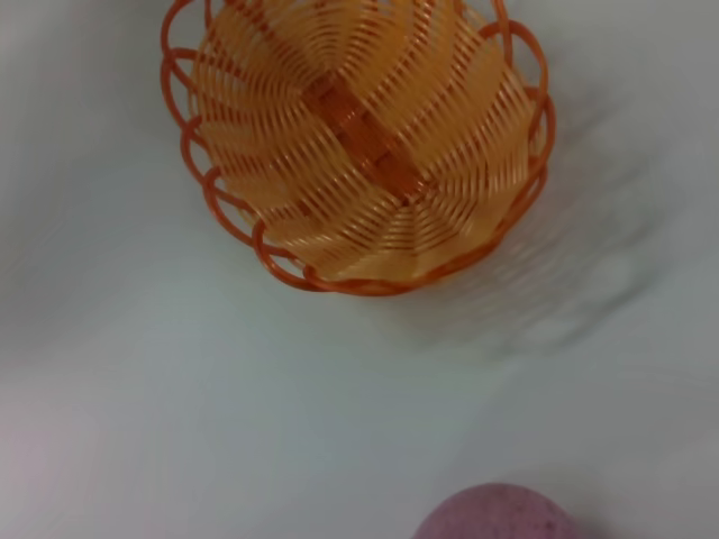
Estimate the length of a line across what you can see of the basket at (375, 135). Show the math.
True size ≈ 16.5 cm
Edges: (181, 148), (551, 148)
Size in the image = 551 - 181 = 370 px
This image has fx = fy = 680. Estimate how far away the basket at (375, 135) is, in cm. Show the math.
Depth = focal length · true size / size in the image = 680 · 16.5 / 370 = 30.3 cm
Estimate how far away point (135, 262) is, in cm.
30.4
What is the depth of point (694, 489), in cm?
21.0
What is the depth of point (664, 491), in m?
0.212
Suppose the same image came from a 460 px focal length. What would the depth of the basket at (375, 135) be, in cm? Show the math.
Depth = focal length · true size / size in the image = 460 · 16.5 / 370 = 20.5 cm
